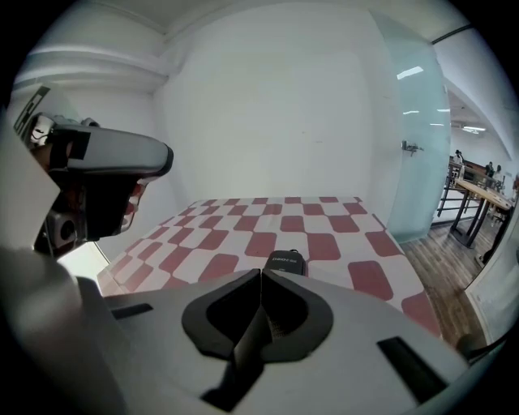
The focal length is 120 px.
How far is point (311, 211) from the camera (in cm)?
37.6
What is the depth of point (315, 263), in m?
0.20
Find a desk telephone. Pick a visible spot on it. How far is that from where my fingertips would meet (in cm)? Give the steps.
Where the fingertips would meet: at (253, 265), depth: about 10.7 cm
Desk telephone: at (286, 262), depth: about 15.4 cm
Forward = object depth - fingertip depth = 15.4 - 10.7 = 4.7 cm
Right of the fingertips: about 4.2 cm
Down from the fingertips: about 2.0 cm
Distance = sqrt(forward^2 + right^2 + down^2) = sqrt(4.7^2 + 4.2^2 + 2.0^2) = 6.6 cm
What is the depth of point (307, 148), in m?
0.87
